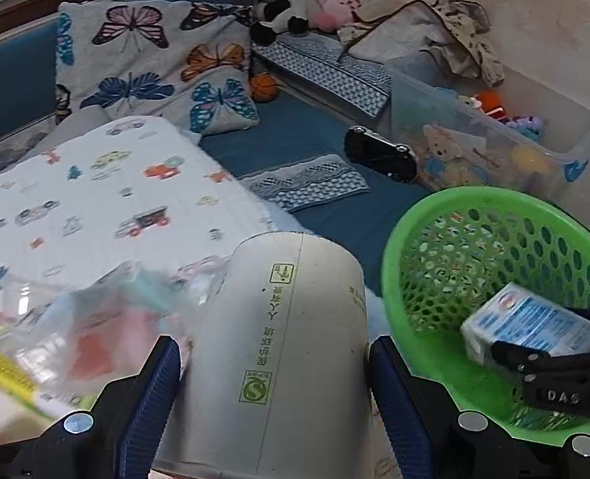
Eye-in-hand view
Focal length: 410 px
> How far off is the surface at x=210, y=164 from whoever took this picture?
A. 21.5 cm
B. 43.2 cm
B
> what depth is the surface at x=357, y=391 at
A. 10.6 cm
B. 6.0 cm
A
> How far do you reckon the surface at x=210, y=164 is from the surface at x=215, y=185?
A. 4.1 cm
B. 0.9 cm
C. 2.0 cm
A
